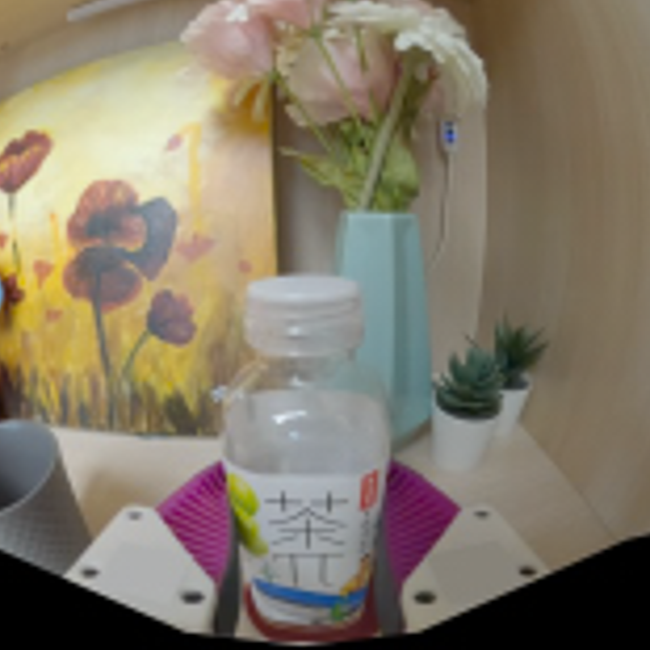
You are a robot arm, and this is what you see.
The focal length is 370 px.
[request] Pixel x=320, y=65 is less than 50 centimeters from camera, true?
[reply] Yep.
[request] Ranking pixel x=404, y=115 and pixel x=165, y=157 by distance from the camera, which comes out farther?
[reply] Pixel x=165, y=157.
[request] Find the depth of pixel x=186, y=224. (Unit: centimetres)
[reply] About 29.0 centimeters.
